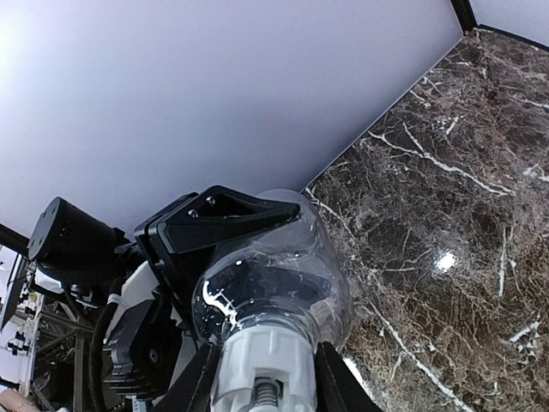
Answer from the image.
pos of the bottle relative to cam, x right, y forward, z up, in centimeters [0.2, 10.4, -3.4]
